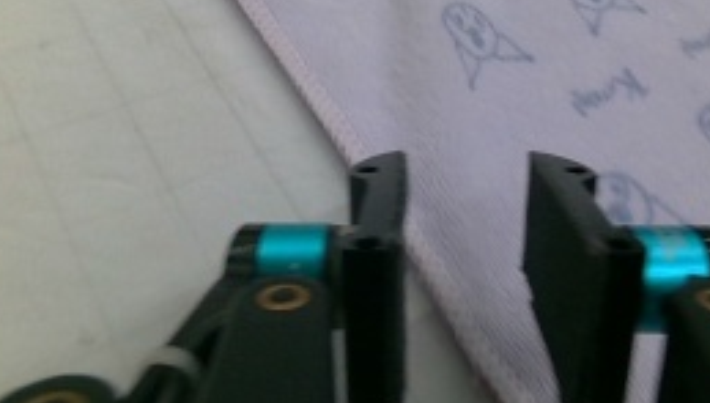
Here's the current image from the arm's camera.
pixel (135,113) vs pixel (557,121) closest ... pixel (135,113)
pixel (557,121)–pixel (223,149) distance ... 85mm
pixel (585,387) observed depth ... 77mm
